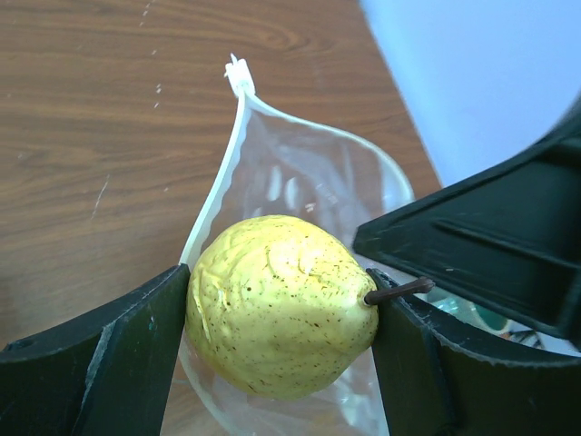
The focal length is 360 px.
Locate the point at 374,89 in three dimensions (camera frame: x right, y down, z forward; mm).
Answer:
(133, -224, 602)

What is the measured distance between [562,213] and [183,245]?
29.6 cm

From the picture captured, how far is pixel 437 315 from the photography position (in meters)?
0.095

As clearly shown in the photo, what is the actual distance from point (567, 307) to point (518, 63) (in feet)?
1.852

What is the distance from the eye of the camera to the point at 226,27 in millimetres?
468

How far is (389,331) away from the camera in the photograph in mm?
112

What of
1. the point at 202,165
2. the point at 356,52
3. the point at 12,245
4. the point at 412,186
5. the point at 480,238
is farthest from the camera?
the point at 356,52

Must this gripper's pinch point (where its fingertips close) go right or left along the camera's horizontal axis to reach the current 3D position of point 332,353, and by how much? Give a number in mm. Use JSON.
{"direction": "right", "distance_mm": 20}

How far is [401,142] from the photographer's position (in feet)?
1.932

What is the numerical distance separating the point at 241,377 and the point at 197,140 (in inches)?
12.45

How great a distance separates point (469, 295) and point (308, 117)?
15.80 inches

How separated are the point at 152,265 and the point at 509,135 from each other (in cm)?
56.7

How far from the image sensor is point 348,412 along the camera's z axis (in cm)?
37.1

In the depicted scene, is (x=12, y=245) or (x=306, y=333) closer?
(x=306, y=333)

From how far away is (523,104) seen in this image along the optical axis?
1.788 feet

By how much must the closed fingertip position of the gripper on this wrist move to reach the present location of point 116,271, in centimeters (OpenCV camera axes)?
(-14.5, 1.8, 15.0)

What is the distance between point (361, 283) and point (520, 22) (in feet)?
1.989

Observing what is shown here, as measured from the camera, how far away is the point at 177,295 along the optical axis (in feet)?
0.428

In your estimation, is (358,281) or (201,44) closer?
(358,281)

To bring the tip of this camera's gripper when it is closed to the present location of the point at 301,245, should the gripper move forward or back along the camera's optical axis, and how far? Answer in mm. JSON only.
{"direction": "back", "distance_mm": 25}

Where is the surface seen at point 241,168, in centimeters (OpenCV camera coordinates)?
(-6.2, -5.9, 39.7)

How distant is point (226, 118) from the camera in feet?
1.363

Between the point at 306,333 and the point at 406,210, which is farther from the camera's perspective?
the point at 406,210

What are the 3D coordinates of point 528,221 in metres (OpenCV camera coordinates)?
(0.084, 0.000, 0.126)

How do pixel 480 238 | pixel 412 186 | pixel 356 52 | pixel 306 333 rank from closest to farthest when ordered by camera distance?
pixel 306 333
pixel 480 238
pixel 412 186
pixel 356 52

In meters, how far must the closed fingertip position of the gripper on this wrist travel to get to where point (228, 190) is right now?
0.248

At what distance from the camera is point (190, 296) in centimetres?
12.7
